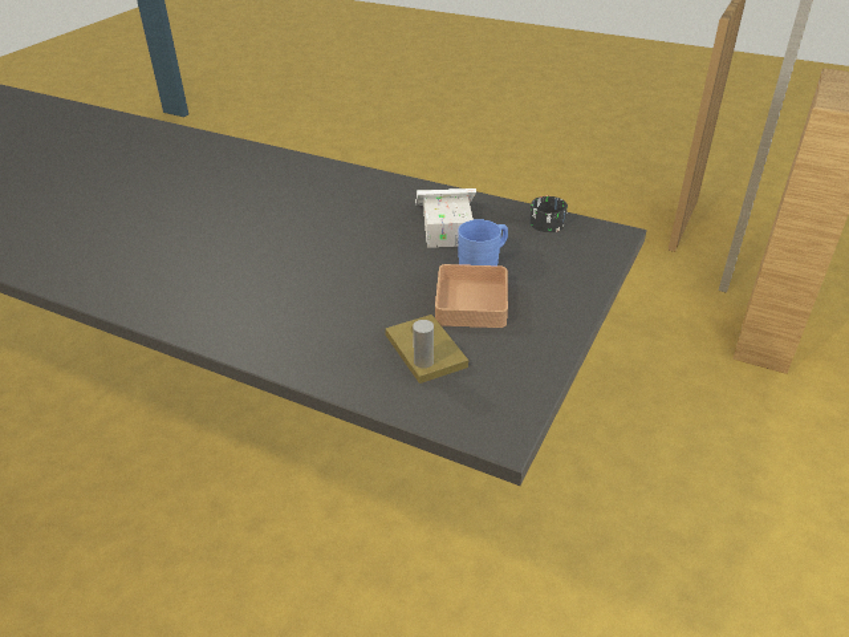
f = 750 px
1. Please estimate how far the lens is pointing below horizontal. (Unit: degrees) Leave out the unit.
38
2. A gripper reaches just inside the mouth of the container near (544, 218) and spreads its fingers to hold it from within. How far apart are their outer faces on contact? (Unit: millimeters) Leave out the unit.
64
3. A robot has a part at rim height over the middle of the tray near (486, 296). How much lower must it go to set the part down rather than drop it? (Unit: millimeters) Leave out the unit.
31
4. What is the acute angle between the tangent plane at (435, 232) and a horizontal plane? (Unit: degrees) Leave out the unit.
90
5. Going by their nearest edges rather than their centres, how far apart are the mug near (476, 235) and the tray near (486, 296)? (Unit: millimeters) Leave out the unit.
21
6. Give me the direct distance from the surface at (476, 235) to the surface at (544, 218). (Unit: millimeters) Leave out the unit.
151
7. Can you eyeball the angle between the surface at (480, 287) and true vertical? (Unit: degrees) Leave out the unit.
89
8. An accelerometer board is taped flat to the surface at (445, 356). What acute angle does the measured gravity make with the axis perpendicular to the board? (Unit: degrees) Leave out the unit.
0
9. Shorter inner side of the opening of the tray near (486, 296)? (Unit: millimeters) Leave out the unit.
113
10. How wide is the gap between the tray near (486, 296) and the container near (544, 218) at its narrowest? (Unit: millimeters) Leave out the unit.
192
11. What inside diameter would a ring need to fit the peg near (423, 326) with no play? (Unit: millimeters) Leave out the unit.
31
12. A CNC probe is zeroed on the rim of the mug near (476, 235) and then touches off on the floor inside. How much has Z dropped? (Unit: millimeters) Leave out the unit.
63
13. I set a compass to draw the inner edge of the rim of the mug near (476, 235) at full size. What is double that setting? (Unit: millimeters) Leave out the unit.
73
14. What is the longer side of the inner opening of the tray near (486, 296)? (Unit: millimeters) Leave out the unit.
126
